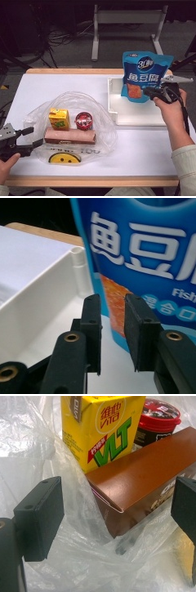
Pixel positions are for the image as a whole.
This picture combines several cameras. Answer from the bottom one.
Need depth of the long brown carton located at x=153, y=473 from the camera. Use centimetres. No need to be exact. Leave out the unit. 16
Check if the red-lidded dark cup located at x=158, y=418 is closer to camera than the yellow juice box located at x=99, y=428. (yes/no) no
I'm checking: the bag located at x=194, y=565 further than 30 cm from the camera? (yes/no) no
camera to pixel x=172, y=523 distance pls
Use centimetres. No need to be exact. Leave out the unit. 15
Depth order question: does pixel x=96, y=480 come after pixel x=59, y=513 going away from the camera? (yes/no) yes
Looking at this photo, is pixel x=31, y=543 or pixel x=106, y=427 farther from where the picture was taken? pixel x=106, y=427
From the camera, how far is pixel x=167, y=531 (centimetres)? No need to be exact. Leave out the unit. 14
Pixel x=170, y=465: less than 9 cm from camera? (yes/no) no
